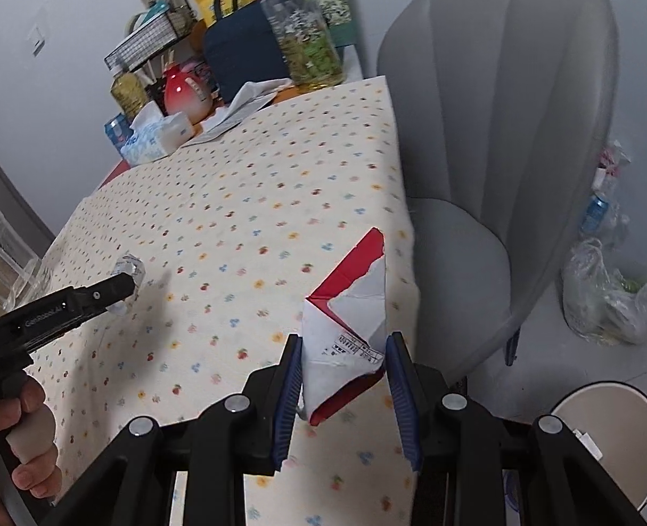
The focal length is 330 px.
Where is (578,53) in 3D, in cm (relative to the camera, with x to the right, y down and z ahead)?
(27.3, -22.9, 21.7)

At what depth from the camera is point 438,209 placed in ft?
2.080

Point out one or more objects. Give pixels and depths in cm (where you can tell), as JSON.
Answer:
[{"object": "torn red-and-white paper box", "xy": [348, 319], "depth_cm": 12.6}, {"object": "grey chair", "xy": [492, 148], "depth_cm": 47.2}, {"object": "round bin", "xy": [609, 436]}, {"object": "clear plastic bag", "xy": [614, 292]}]

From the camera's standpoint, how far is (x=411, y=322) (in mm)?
202

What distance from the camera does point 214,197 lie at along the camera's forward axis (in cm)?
34.5

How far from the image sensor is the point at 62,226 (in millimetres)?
1331

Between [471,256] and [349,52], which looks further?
[349,52]

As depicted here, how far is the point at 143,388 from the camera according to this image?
0.205 metres

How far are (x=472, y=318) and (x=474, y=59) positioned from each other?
0.424m

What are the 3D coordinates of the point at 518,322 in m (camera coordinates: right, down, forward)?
(0.305, 0.095, 0.443)

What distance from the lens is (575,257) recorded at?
67.9 cm

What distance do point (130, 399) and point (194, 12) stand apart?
3.215ft

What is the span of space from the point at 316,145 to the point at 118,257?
0.273 m

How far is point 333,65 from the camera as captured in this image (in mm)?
462

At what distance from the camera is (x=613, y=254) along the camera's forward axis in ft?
2.106

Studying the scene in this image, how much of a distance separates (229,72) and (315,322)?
59.4 cm

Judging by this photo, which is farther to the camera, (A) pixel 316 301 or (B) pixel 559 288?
(B) pixel 559 288
